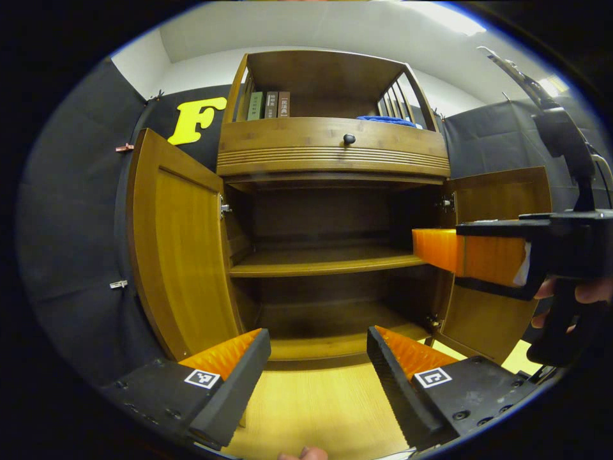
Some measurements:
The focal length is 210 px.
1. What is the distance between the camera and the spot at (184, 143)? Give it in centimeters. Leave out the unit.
76.2
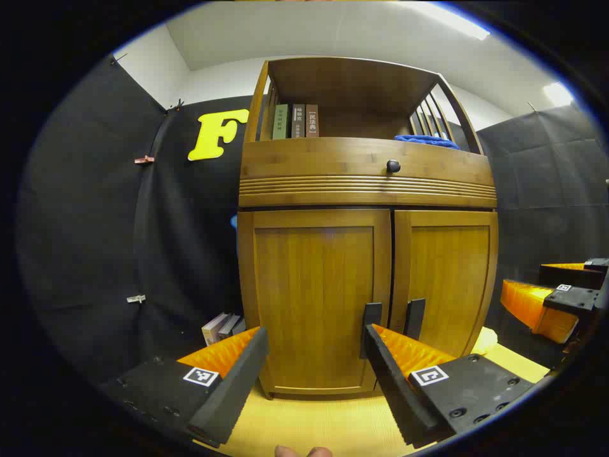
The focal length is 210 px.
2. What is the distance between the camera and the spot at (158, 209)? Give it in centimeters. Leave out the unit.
77.1
